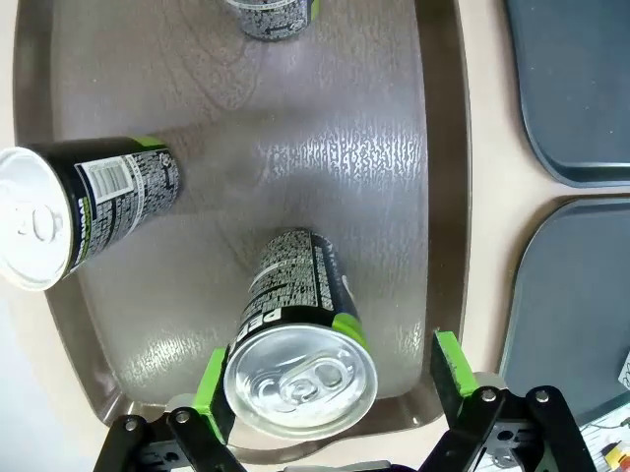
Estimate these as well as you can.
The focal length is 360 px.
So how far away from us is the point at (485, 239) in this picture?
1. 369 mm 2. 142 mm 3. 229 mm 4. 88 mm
3
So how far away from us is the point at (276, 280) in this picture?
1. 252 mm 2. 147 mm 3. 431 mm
2
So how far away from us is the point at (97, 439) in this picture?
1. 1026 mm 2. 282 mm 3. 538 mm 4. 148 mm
2
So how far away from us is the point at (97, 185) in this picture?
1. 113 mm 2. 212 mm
1
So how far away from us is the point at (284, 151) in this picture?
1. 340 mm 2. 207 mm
2
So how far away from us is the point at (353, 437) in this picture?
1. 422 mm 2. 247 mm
2
